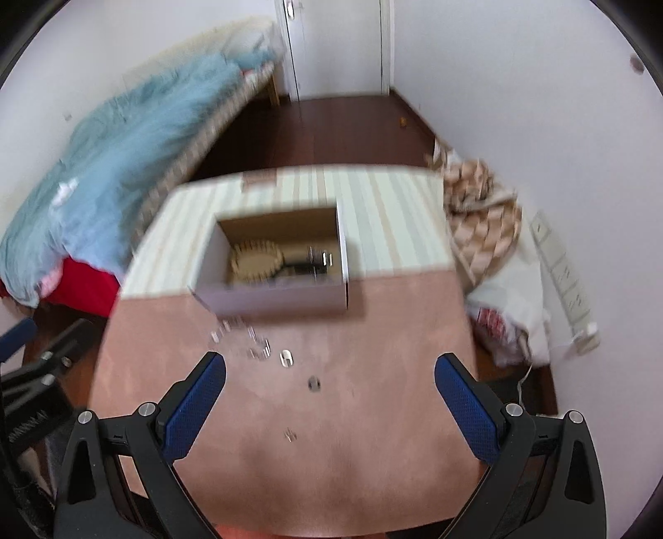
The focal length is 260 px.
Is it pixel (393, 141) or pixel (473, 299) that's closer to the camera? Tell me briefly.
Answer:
Pretty sure it's pixel (473, 299).
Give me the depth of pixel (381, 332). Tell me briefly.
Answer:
29.7 centimeters.
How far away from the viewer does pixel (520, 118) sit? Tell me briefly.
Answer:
I'd estimate 53.7 centimeters.
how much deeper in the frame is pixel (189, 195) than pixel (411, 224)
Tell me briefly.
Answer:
About 9.9 centimeters.
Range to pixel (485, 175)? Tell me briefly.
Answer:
The depth is 71.3 centimeters.
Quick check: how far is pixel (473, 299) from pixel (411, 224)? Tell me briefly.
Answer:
~42.2 centimeters
